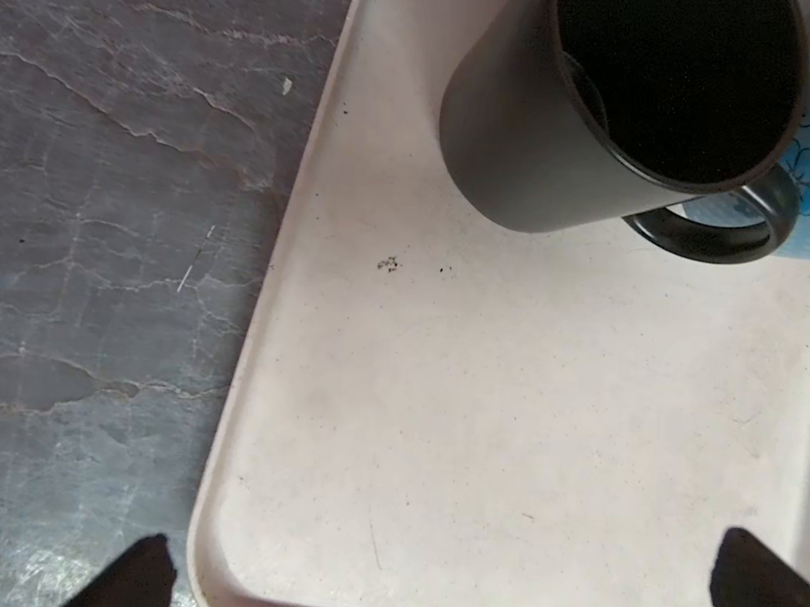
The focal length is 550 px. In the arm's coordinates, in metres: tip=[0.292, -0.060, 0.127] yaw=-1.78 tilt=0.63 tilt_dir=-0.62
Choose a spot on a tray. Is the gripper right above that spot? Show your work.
Tray: pixel (512, 484)
Going straight down, the gripper lands at: (349, 428)
Gap right in the picture ≈ 0.066 m
Gap up in the picture ≈ -0.025 m
Picture right, in the arm's axes = (cos(yaw), sin(yaw)) = (cos(-1.78), sin(-1.78)) = (-0.208, -0.978)
Picture up, in the arm's axes = (-sin(yaw), cos(yaw)) = (0.978, -0.208)
Move = gap right * picture right + gap up * picture up = 0.066 * (-0.208, -0.978) + (-0.025) * (0.978, -0.208) = (-0.038, -0.059) m
Goal = tip + move = (0.292, -0.060) + (-0.038, -0.059) = (0.254, -0.119) m
Distance to move = sqrt((-0.038)^2 + (-0.059)^2) = 0.070 m
Lined up (within 0.02 m)? 0.070 >= 0.02, so no
